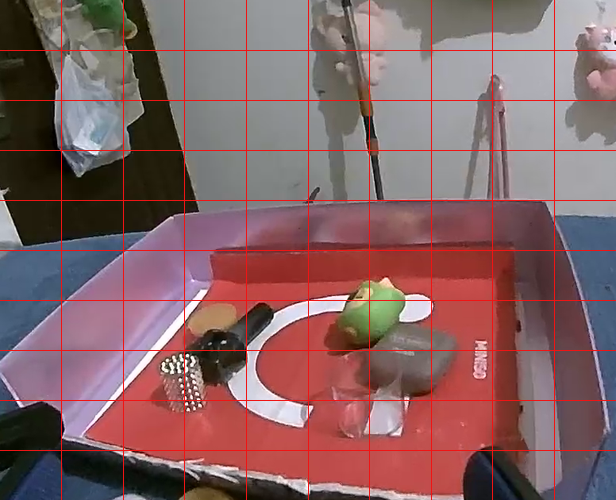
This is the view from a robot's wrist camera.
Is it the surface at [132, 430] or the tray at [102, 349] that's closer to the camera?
surface at [132, 430]
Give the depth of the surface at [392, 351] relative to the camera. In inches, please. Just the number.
11.1
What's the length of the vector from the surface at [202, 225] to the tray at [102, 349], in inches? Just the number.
5.6
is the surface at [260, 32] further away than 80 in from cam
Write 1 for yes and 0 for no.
0
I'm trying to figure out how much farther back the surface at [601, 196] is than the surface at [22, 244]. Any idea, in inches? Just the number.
15.2
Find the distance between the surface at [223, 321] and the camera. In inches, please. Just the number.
13.8
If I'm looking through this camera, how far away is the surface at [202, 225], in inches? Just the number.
16.5
